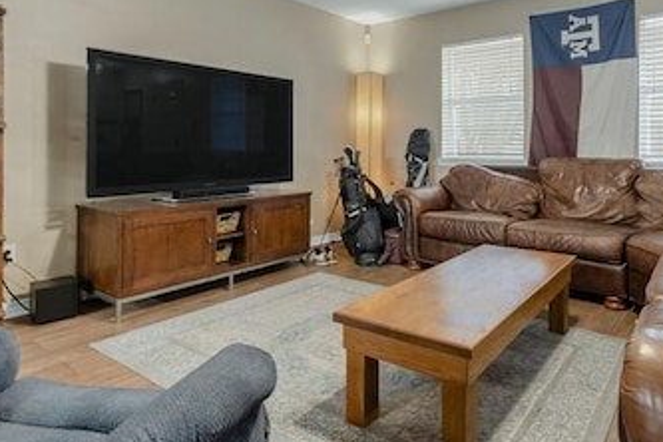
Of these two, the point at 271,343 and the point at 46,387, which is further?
the point at 271,343

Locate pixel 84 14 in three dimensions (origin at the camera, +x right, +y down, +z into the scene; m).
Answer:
(-1.54, -1.37, 3.26)

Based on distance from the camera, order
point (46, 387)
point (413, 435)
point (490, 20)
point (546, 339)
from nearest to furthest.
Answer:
1. point (46, 387)
2. point (413, 435)
3. point (546, 339)
4. point (490, 20)

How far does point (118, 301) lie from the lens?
3.05m

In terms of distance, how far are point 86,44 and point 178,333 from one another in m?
1.98

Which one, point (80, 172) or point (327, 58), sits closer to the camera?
point (80, 172)

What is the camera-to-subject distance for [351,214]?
392cm

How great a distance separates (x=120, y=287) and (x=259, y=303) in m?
0.76

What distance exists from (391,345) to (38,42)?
290 centimetres

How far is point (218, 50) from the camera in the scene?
3885mm

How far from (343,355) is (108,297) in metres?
1.56

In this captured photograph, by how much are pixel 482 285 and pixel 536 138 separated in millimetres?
2408

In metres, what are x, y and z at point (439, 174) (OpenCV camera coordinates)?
(1.14, -0.49, 4.61)

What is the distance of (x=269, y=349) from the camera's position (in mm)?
2445

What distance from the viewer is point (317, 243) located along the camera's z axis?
4.69m

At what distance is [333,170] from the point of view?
4858 millimetres

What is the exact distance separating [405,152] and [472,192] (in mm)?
1216

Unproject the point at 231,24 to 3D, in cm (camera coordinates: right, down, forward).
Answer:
(-78, -166, 392)

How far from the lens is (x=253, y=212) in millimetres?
3595

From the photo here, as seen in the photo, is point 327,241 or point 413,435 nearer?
point 413,435

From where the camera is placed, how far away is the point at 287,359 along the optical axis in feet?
7.70

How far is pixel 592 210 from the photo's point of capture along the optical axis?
315 cm

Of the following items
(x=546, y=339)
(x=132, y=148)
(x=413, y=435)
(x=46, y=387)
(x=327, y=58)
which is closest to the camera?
(x=46, y=387)
